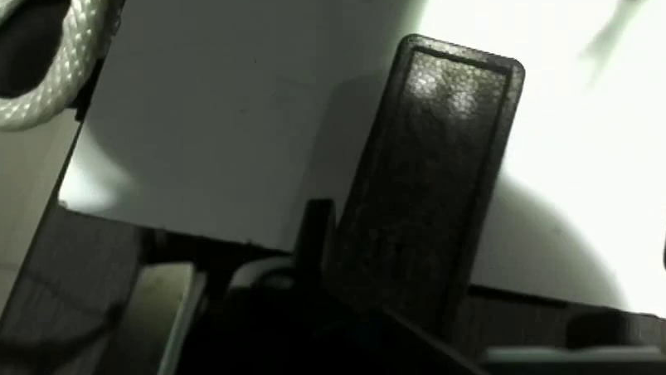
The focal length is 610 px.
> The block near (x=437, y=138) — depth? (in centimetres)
The depth is 22.9 cm.
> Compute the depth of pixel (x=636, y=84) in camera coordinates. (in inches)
I'd say 9.3 in.
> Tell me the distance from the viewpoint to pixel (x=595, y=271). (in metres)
I'd say 0.225 m.
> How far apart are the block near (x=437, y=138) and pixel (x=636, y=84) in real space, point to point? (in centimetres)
Roughly 8.8 cm.
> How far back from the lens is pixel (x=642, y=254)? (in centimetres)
Depth: 22.4 cm.
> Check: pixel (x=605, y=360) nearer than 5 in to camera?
Yes.
